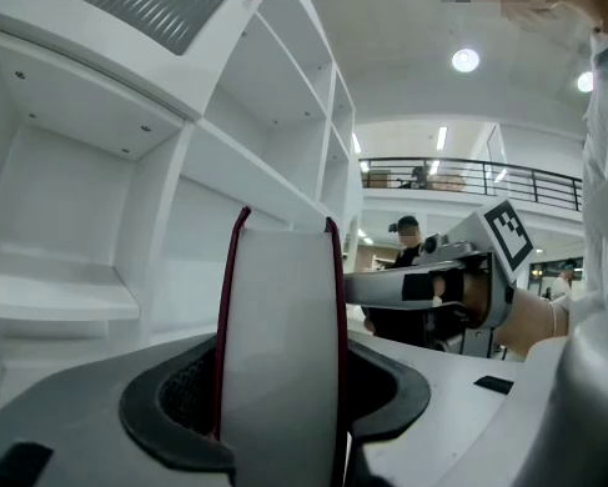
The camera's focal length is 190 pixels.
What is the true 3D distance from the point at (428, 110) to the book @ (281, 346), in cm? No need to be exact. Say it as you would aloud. five hundred forty-four centimetres
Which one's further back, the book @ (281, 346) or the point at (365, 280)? the point at (365, 280)
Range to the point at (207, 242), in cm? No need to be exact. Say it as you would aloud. fifty-one centimetres
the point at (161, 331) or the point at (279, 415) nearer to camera the point at (279, 415)
